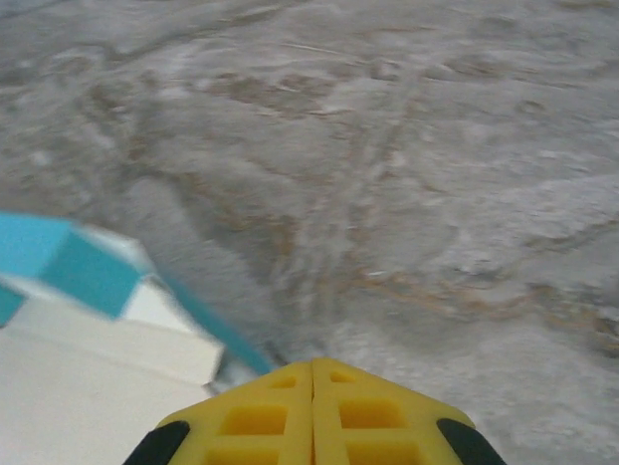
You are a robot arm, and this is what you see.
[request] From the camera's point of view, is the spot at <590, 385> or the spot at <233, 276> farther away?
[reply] The spot at <233, 276>
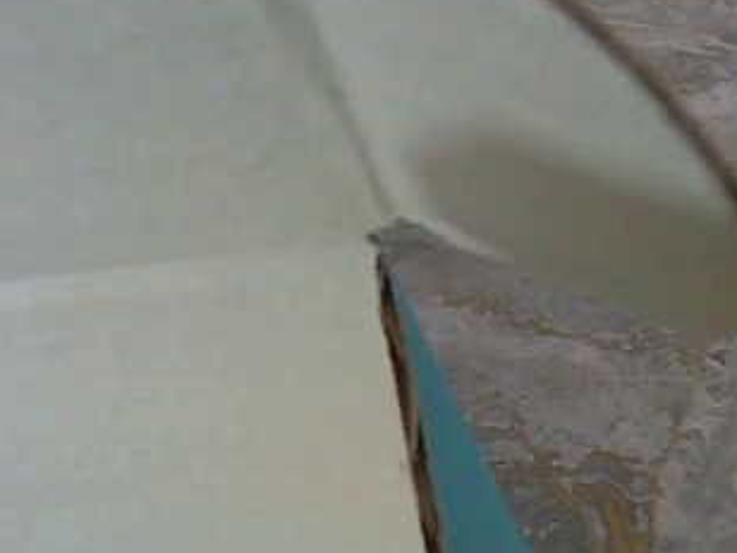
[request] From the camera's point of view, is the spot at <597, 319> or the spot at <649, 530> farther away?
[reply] The spot at <597, 319>
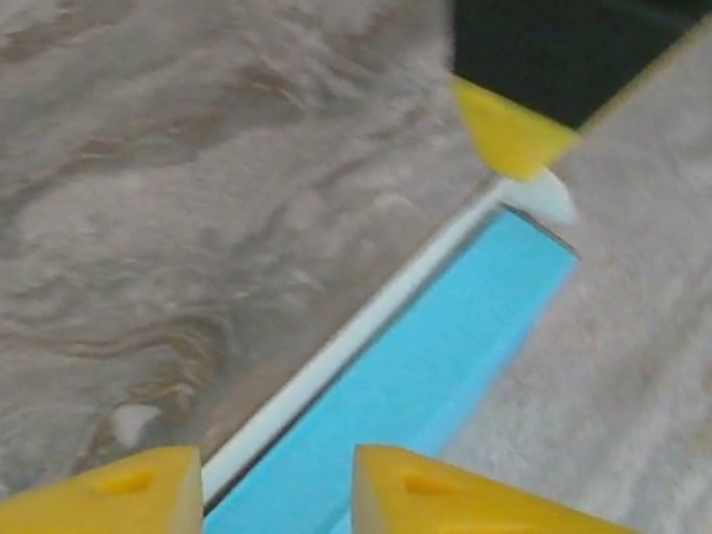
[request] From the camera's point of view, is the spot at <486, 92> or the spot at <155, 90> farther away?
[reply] The spot at <155, 90>
